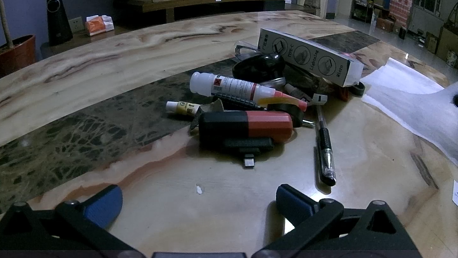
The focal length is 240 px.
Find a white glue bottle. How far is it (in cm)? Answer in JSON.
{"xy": [223, 85], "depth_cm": 23.9}
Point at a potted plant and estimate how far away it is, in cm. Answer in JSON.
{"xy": [11, 55], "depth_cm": 64.6}
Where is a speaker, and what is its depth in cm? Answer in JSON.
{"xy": [58, 19], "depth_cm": 87.3}
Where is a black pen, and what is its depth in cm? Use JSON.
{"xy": [325, 147], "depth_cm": 18.3}
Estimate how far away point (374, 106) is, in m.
0.259
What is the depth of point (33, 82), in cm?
31.8
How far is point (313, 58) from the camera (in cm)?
23.7
